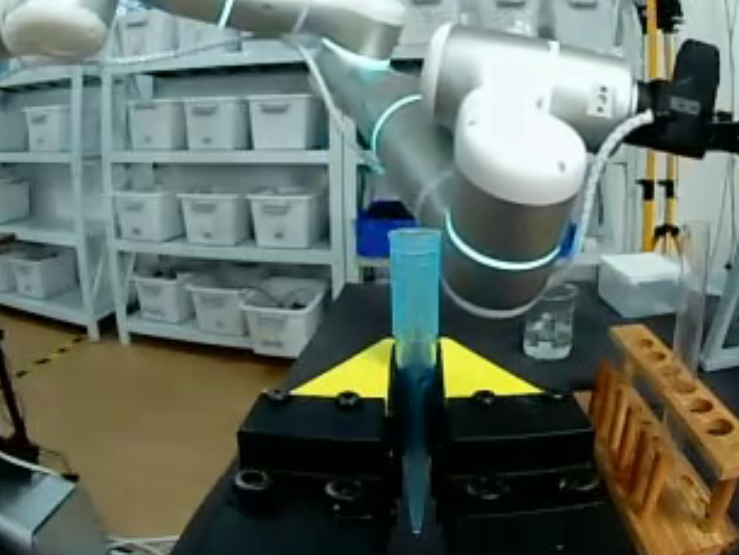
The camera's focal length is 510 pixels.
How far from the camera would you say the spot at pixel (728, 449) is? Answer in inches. About 9.3 inches from the camera.
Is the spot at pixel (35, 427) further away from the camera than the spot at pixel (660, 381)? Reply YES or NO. YES
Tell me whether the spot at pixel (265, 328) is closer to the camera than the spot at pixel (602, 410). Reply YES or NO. NO
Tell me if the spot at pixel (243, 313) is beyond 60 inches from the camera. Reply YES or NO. YES
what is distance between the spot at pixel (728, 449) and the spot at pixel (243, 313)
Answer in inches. The distance is about 83.6 inches.
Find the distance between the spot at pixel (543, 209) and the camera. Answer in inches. Somewhere near 13.3 inches.
